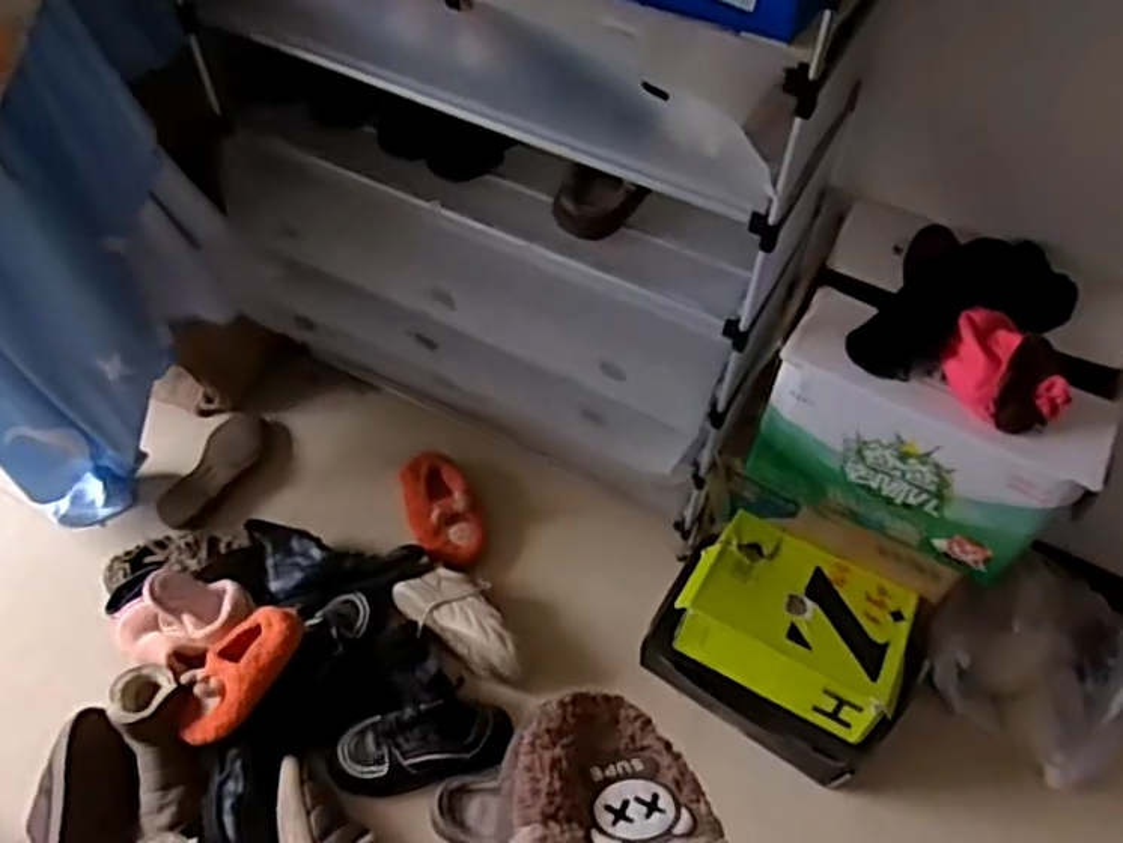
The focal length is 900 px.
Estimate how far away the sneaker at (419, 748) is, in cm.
137.3
